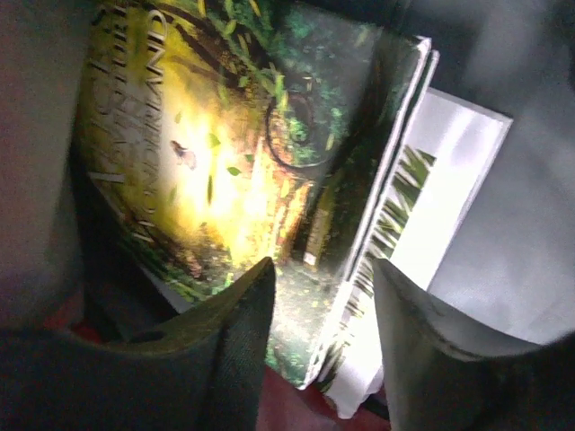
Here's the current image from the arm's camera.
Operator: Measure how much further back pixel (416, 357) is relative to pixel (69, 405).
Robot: about 41 mm
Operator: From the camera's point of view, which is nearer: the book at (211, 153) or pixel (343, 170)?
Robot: pixel (343, 170)
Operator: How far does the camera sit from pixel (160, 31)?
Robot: about 165 mm
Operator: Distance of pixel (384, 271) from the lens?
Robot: about 127 mm
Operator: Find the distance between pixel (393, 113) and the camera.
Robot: about 127 mm
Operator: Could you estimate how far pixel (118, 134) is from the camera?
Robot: about 198 mm
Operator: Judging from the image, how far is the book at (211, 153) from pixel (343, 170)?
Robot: about 62 mm
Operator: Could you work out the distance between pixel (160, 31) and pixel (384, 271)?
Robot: about 132 mm
